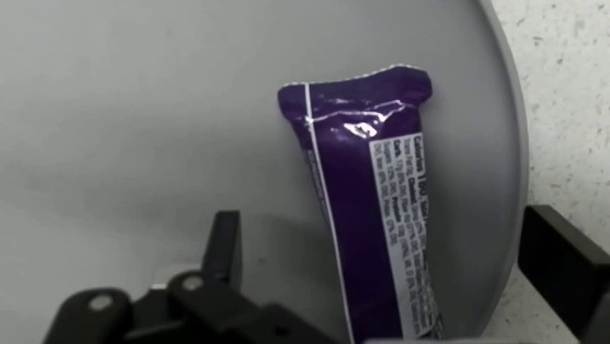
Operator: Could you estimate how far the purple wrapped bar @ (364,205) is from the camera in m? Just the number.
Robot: 0.169
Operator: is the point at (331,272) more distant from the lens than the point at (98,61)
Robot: Yes.
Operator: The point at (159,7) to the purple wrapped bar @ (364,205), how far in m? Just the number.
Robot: 0.091
